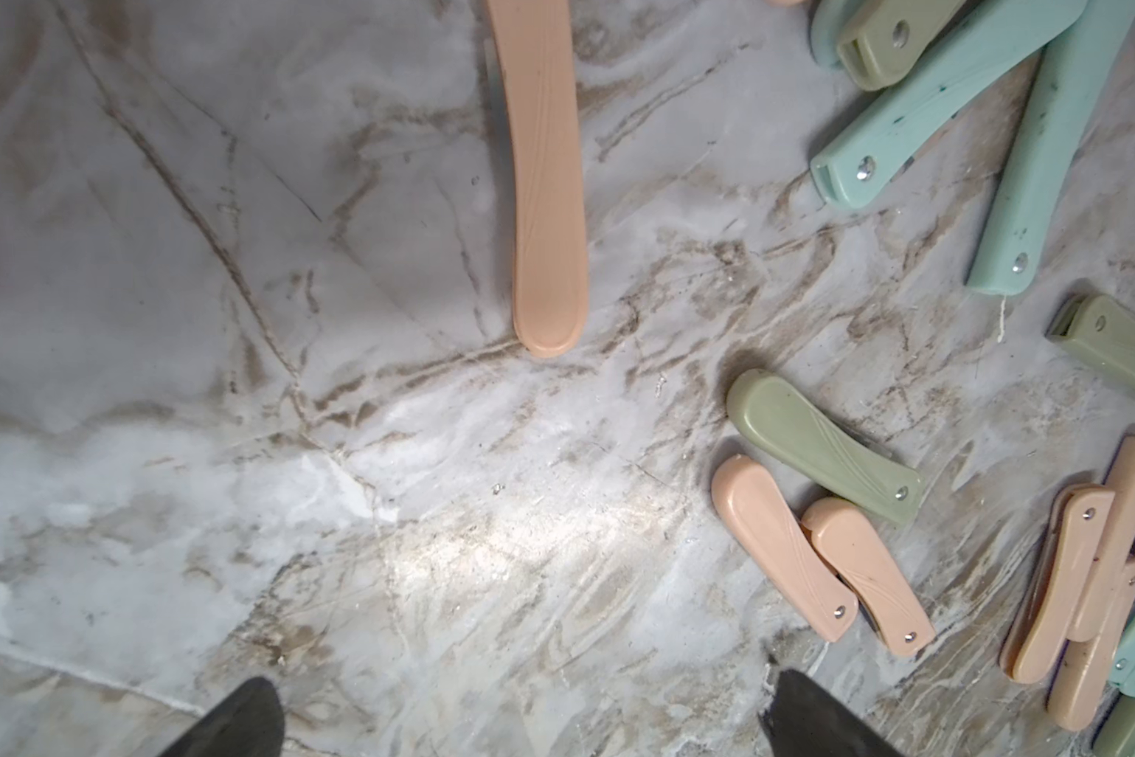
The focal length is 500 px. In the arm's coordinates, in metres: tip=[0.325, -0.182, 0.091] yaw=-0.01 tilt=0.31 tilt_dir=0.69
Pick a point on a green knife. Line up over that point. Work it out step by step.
Green knife: pixel (777, 420)
Where the gripper would land: (471, 513)
Gap right in the picture ≈ 0.106 m
Gap up in the picture ≈ 0.026 m
Picture right, in the arm's axes = (cos(yaw), sin(yaw)) = (cos(-0.01), sin(-0.01)) = (1.000, -0.010)
Picture up, in the arm's axes = (-sin(yaw), cos(yaw)) = (0.010, 1.000)
Move = gap right × picture right + gap up × picture up = 0.106 × (1.000, -0.010) + 0.026 × (0.010, 1.000) = (0.106, 0.025) m
New position = tip + move = (0.325, -0.182) + (0.106, 0.025) = (0.431, -0.157) m
Length of the move = √(0.106² + 0.025²) = 0.109 m
Lined up already (within 0.02 m)? 0.109 ≥ 0.02, so no
